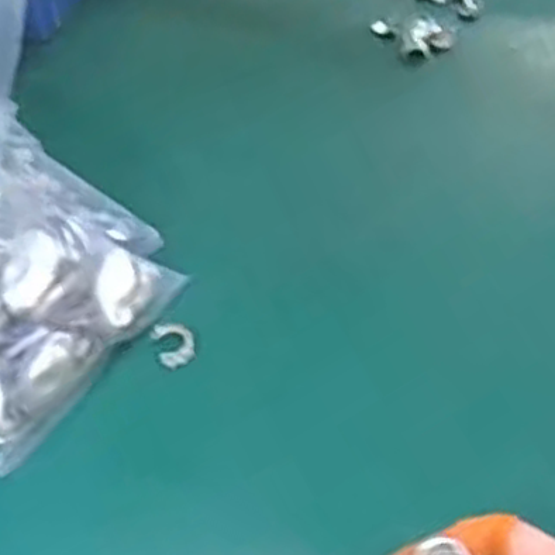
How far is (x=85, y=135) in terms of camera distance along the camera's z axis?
61.9 centimetres

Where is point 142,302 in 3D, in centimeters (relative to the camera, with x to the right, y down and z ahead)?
(-7.1, 1.3, 53.2)

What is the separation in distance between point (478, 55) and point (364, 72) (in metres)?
0.091

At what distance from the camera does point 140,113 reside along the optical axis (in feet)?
2.024

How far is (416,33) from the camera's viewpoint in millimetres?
709

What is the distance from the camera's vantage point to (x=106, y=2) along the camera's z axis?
74.1cm

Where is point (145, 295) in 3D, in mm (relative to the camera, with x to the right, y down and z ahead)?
(-70, 9, 534)

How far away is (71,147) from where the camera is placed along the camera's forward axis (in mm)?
618

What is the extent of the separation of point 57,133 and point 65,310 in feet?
0.585

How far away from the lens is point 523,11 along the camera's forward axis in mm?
752

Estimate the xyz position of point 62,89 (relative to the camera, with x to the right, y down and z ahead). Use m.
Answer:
(-0.137, -0.121, 0.639)

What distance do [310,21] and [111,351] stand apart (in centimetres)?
30.9

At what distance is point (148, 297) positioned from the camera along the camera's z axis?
0.537 metres

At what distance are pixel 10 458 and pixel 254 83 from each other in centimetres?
29.1

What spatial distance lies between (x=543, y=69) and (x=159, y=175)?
293 millimetres

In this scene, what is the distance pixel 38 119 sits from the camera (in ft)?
2.068

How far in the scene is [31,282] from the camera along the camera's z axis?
479 mm
